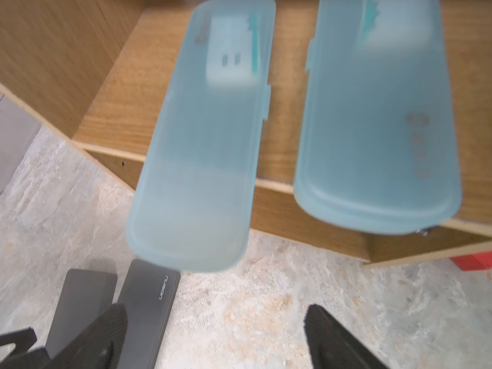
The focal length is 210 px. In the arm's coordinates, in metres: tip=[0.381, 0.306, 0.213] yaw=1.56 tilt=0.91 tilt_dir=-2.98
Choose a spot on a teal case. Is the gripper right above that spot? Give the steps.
Teal case: at (191, 208)
Spot straight below the gripper: (254, 299)
Gap right in the image ≈ -0.022 m
Gap up in the image ≈ 0.050 m
Image right, in the arm's axes = (cos(yaw), sin(yaw)) = (cos(1.56), sin(1.56)) = (0.011, 1.000)
Image up, in the arm's axes = (-sin(yaw), cos(yaw)) = (-1.000, 0.011)
Move = gap right · image right + gap up · image up = -0.022 · (0.011, 1.000) + 0.050 · (-1.000, 0.011) = (-0.050, -0.021) m
Target = tip + move = (0.381, 0.306) + (-0.050, -0.021) = (0.331, 0.285) m
Length of the move = √((-0.050)² + (-0.021)²) = 0.054 m
Lined up (within 0.02 m)? 0.054 ≥ 0.02, so no
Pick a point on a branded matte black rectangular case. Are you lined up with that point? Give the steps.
Branded matte black rectangular case: at (150, 283)
Spot straight below the gripper: (254, 299)
Gap right in the image ≈ -0.137 m
Gap up in the image ≈ 0.018 m
Image right, in the arm's axes = (cos(yaw), sin(yaw)) = (cos(1.56), sin(1.56)) = (0.011, 1.000)
Image up, in the arm's axes = (-sin(yaw), cos(yaw)) = (-1.000, 0.011)
Move = gap right · image right + gap up · image up = -0.137 · (0.011, 1.000) + 0.018 · (-1.000, 0.011) = (-0.020, -0.137) m
Target = tip + move = (0.381, 0.306) + (-0.020, -0.137) = (0.361, 0.169) m
Length of the move = √((-0.020)² + (-0.137)²) = 0.138 m
Lined up (within 0.02 m)? 0.138 ≥ 0.02, so no
